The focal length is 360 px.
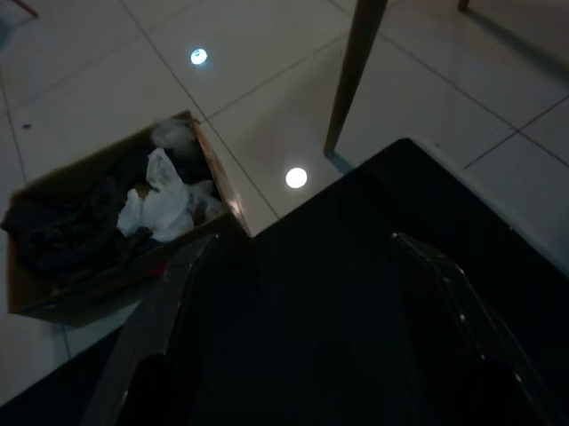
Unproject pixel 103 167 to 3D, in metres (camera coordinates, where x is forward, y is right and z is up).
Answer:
(0.842, -0.423, 0.103)

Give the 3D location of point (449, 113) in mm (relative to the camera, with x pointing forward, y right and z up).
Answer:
(908, 407, 246)

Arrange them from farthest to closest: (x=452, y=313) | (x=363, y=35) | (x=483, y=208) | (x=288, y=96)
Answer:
(x=288, y=96) → (x=483, y=208) → (x=363, y=35) → (x=452, y=313)

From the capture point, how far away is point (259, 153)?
3.175 feet

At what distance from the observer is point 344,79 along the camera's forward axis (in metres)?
0.687

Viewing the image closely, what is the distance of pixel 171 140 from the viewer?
79.5cm

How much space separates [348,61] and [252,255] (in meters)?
0.443

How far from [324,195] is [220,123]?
40.0 centimetres

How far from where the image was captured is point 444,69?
3.202 feet

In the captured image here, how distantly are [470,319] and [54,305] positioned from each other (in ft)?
2.687

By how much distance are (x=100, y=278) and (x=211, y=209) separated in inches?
9.52

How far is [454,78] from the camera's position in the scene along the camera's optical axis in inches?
37.55

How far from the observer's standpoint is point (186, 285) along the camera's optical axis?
7.9 cm

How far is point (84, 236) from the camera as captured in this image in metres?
0.692

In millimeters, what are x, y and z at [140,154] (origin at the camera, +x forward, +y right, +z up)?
(803, -323, 125)

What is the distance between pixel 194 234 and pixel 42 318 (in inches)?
14.43

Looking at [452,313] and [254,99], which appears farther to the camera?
[254,99]

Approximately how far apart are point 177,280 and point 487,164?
0.894 meters

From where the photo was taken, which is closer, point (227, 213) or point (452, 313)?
point (452, 313)

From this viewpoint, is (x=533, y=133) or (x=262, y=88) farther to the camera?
(x=262, y=88)

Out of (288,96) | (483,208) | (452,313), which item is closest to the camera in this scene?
(452,313)

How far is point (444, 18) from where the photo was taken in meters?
1.066

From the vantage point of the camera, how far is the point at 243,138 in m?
1.005
